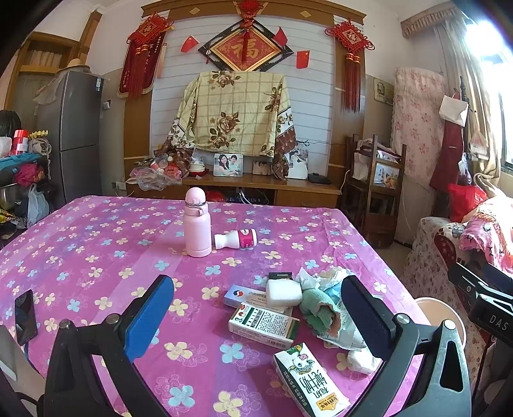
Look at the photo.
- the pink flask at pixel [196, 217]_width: 6.4 cm.
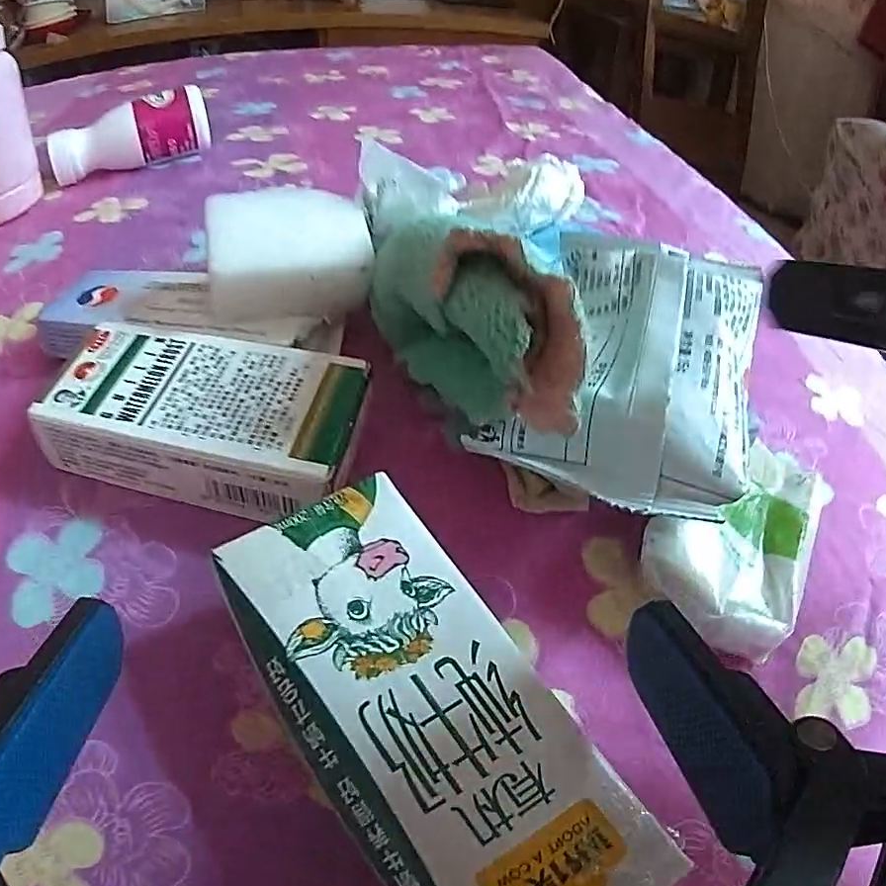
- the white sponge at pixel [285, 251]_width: 5.6 cm.
